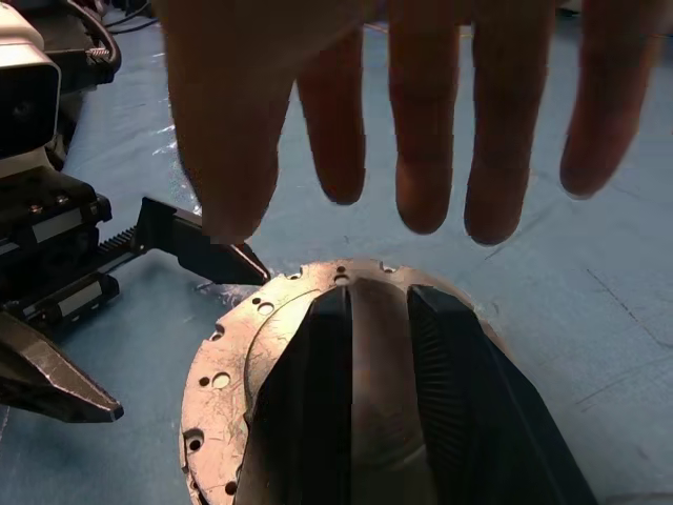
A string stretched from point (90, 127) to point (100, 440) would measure 319 millimeters.
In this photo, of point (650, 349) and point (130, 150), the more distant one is point (130, 150).
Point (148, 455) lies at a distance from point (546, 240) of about 201 millimeters.
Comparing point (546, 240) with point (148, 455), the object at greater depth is point (546, 240).
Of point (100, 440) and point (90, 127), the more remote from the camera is point (90, 127).
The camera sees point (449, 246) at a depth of 212 millimeters.
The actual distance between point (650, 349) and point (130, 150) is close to 349 millimeters.
